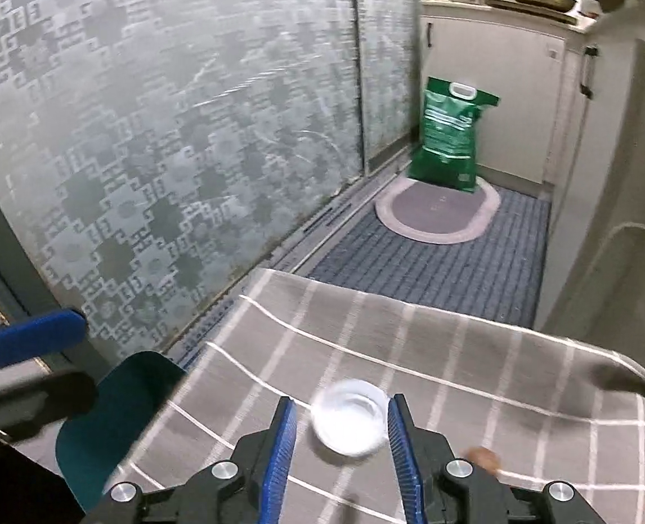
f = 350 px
The raised teal lid at (x=117, y=419) lies at roughly 41 centimeters from the camera.
From the lens, the grey checked tablecloth at (x=455, y=352) is about 18 centimeters away.
The spot at pixel (x=243, y=318) has a depth from the camera of 20 centimeters.
From where the picture was taken, the spot at pixel (x=268, y=430) is about 9 centimeters away.
The distance from the grey checked tablecloth at (x=455, y=352) to the small white plastic cup at (x=349, y=428) is 7 centimeters.
Along the camera's viewing axis, the small white plastic cup at (x=349, y=428) is 16 centimeters out.
The camera's distance to the spot at pixel (x=146, y=192) comes out to 49 centimeters.
